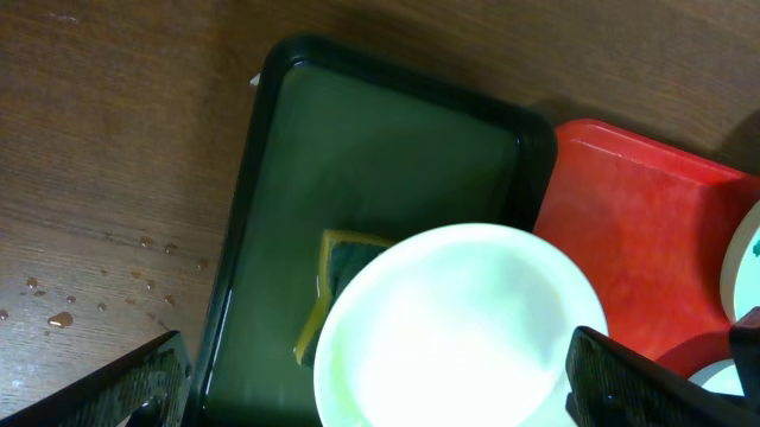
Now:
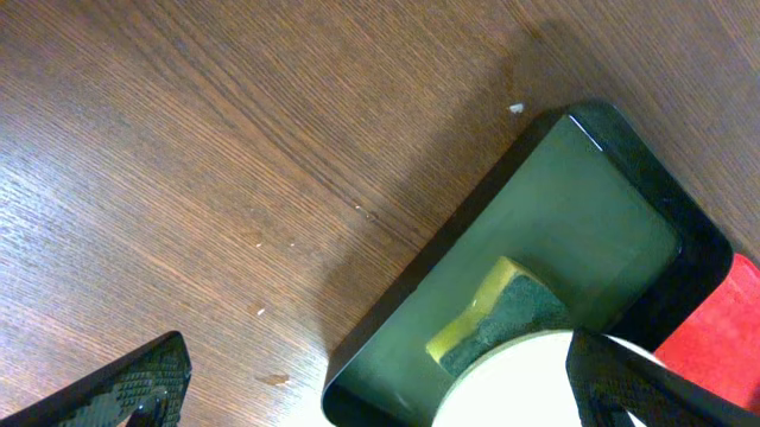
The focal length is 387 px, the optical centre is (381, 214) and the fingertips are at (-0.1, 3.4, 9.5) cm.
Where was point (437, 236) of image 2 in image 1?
[228, 238]
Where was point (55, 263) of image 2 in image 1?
out of view
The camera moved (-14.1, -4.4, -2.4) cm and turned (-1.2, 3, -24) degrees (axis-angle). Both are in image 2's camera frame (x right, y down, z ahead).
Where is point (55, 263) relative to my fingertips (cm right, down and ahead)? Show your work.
Match in image 1: out of view, so can't triangulate
Estimated depth ≈ 23.9 cm
Right of the camera ≈ -20.5 cm
Down from the camera ≈ 3.1 cm
Offset = (right, down, depth) - fingertips = (-20.5, 3.1, 23.9) - (-0.1, 3.4, 9.5) = (-20.4, -0.3, 14.4) cm
Would the fingertips close on that exact spot? no
